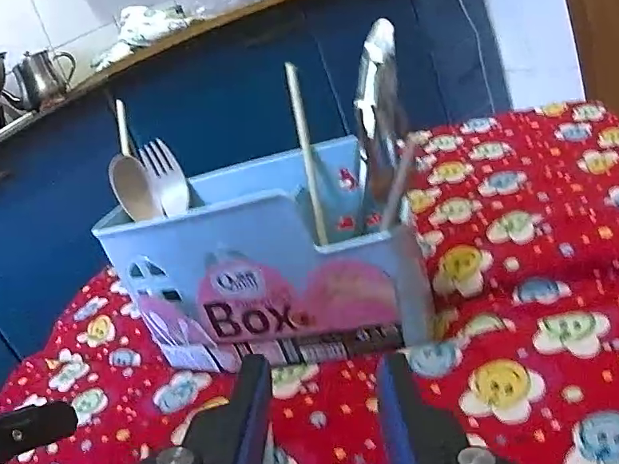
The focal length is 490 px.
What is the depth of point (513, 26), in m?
1.403
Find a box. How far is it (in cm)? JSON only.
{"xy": [232, 279], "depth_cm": 26.5}
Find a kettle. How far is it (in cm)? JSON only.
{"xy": [41, 84], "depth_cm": 100.3}
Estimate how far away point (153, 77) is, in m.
0.802
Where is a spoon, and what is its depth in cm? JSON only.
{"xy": [130, 181], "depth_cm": 31.6}
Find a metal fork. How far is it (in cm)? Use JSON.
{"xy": [170, 181], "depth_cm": 31.8}
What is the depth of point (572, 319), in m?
0.227
